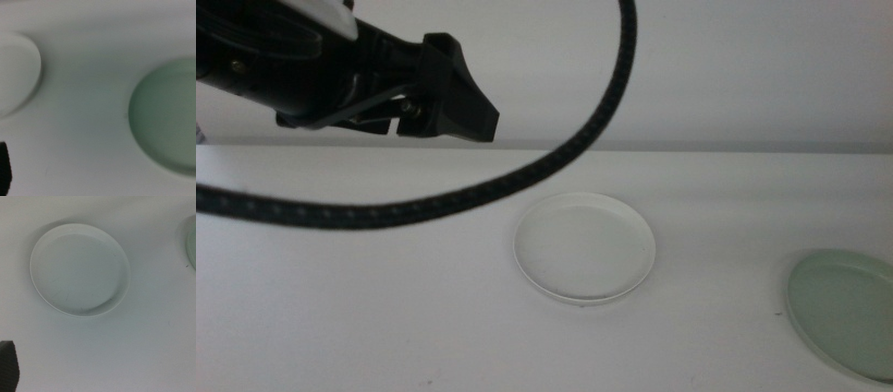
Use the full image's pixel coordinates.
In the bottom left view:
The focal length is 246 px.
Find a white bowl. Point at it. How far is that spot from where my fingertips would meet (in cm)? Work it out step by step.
Where the fingertips would meet: at (113, 354), depth ≈ 11.9 cm
White bowl: at (79, 270), depth ≈ 47.4 cm
Ahead = object depth − fingertip depth = 47.4 − 11.9 = 35.5 cm
Right of the fingertips ≈ -5.4 cm
Down from the fingertips ≈ -7.7 cm
Straight-line distance = √(ahead² + right² + down²) = √(35.5² + (-5.4)² + (-7.7)²) = 36.7 cm
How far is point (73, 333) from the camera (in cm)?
43.2
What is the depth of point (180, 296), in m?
0.523
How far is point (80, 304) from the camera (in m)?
0.451
